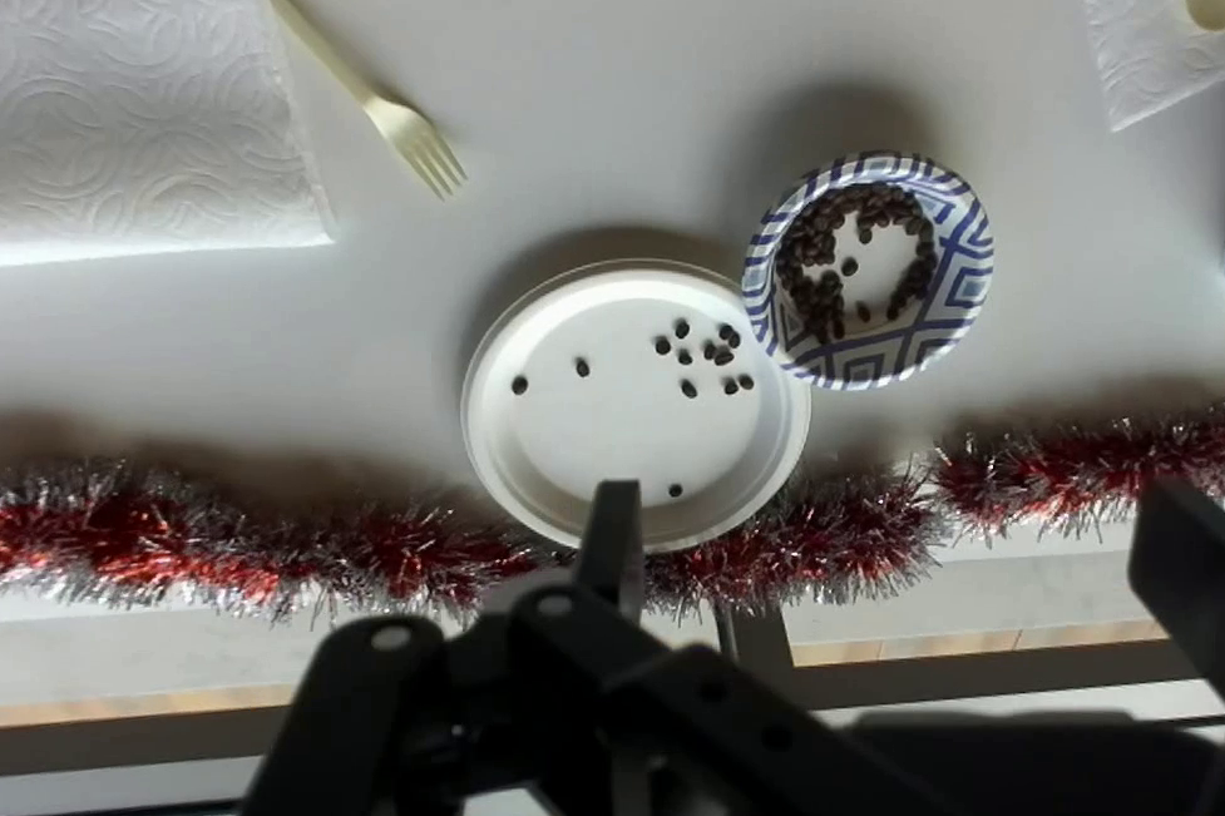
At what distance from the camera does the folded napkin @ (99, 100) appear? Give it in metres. approximately 0.470 metres
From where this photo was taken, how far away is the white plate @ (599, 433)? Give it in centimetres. approximately 61.6 centimetres
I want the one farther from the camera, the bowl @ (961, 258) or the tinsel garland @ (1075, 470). the tinsel garland
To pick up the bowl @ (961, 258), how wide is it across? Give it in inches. approximately 5.8 inches
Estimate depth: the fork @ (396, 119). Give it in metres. approximately 0.491 metres
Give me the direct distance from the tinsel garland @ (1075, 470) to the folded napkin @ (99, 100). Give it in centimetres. approximately 62.8 centimetres
